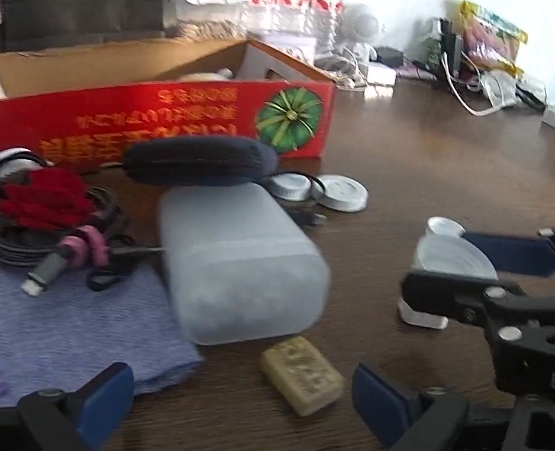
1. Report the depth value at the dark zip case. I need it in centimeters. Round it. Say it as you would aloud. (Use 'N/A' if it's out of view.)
Twenty-one centimetres.
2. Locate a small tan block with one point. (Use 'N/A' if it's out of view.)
(x=302, y=380)
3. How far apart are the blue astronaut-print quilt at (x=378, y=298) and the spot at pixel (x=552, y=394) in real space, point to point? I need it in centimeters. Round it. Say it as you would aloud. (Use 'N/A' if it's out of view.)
N/A
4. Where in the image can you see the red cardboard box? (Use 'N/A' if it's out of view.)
(x=128, y=126)
